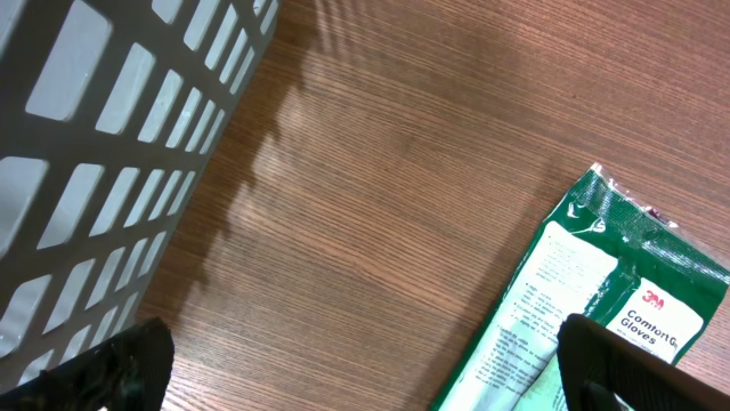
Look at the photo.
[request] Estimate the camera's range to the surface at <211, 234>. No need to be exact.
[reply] Approximately 0.25 meters.
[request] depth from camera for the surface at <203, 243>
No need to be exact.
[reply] Approximately 0.25 meters.
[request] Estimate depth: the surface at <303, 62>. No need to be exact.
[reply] Approximately 0.25 meters.
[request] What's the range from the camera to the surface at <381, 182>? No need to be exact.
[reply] Approximately 0.25 meters.
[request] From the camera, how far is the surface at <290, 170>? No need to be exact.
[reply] Approximately 0.25 meters.
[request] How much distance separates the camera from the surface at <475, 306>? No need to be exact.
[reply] Approximately 0.26 meters.
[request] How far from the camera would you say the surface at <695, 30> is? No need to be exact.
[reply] Approximately 0.26 meters.
